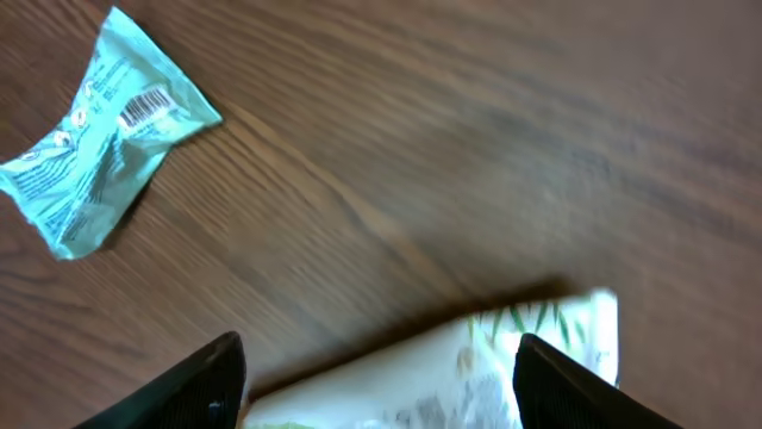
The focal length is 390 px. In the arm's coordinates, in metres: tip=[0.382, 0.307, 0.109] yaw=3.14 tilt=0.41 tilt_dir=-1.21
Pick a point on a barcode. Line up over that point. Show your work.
Barcode: at (149, 106)
Going straight down, the gripper lands at: (411, 266)
Gap right in the picture ≈ -0.136 m
Gap up in the picture ≈ 0.085 m
Picture right, in the arm's axes = (cos(yaw), sin(yaw)) = (cos(3.14), sin(3.14)) = (-1.000, 0.002)
Picture up, in the arm's axes = (-sin(yaw), cos(yaw)) = (-0.002, -1.000)
Move = gap right · picture right + gap up · picture up = -0.136 · (-1.000, 0.002) + 0.085 · (-0.002, -1.000) = (0.136, -0.085) m
Target = tip + move = (0.382, 0.307) + (0.136, -0.085) = (0.518, 0.222) m
Distance to move = √(0.136² + (-0.085)²) = 0.160 m
Lined up before the move (within 0.02 m)? 0.160 ≥ 0.02, so no
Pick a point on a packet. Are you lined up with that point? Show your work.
Packet: at (75, 180)
Going straight down, the gripper lands at: (411, 266)
Gap right in the picture ≈ -0.180 m
Gap up in the picture ≈ 0.046 m
Picture right, in the arm's axes = (cos(yaw), sin(yaw)) = (cos(3.14), sin(3.14)) = (-1.000, 0.002)
Picture up, in the arm's axes = (-sin(yaw), cos(yaw)) = (-0.002, -1.000)
Move = gap right · picture right + gap up · picture up = -0.180 · (-1.000, 0.002) + 0.046 · (-0.002, -1.000) = (0.180, -0.046) m
Target = tip + move = (0.382, 0.307) + (0.180, -0.046) = (0.562, 0.261) m
Distance to move = √(0.180² + (-0.046)²) = 0.186 m
Lined up (within 0.02 m)? 0.186 ≥ 0.02, so no
